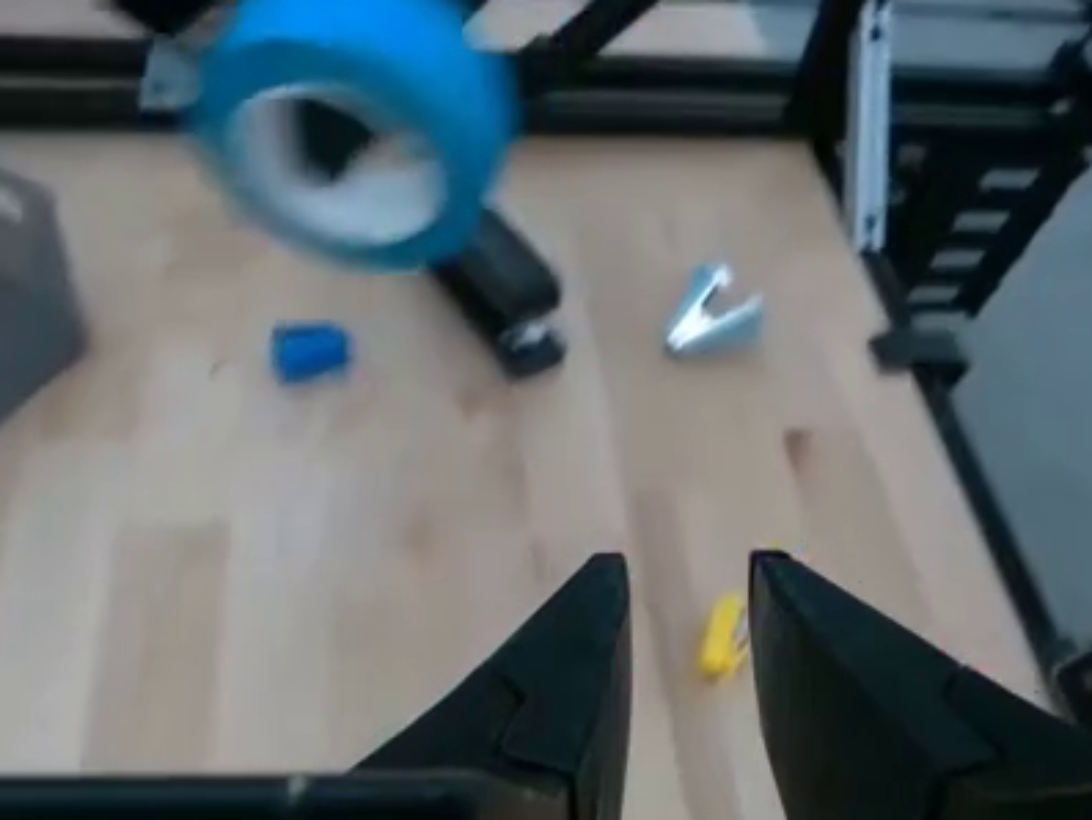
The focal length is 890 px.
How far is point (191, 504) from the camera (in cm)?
41.0
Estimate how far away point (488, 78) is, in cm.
18.0
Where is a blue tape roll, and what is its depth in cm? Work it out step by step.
Location: (347, 31)
Opposite edges: (211, 50), (500, 172)
Span in the image = √((500 - 211)² + (172 - 50)²) = 314 px
True span ≈ 5.8 cm
Depth = focal length · true span / span in the image = 890 · 5.8 / 314 = 16.4 cm
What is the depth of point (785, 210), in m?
0.593
